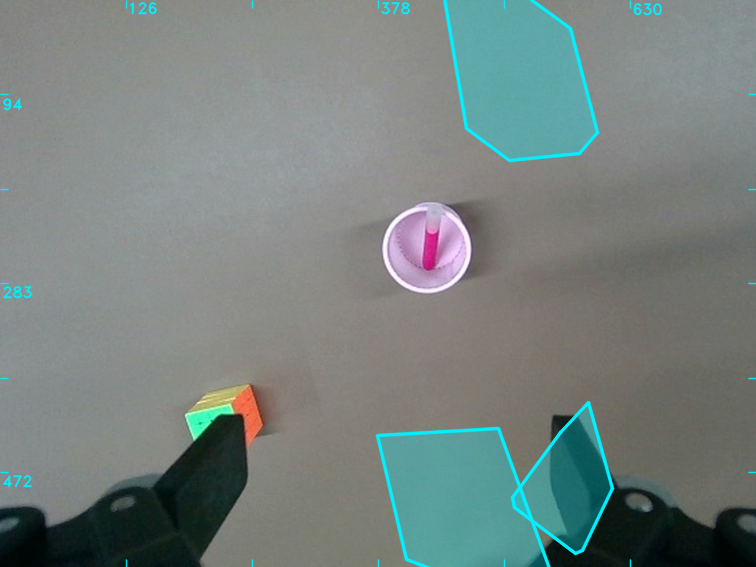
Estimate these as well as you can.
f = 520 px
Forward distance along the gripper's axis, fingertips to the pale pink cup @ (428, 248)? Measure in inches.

16.7in

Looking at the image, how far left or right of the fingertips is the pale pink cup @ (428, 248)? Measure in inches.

right 0.2in

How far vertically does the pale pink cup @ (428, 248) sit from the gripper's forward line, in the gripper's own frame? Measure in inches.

up 1.1in

